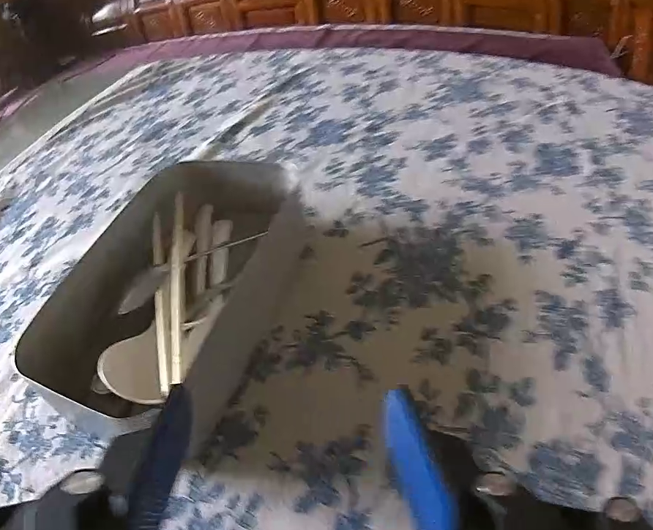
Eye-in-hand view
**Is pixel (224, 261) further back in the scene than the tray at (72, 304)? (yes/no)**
yes

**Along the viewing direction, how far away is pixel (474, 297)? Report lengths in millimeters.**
about 277mm

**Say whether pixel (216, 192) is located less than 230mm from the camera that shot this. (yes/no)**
no

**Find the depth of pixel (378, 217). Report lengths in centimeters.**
about 34.4cm

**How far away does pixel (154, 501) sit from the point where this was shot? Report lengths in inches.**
about 2.9in

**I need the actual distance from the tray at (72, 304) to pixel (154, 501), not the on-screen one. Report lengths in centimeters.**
about 22.6cm

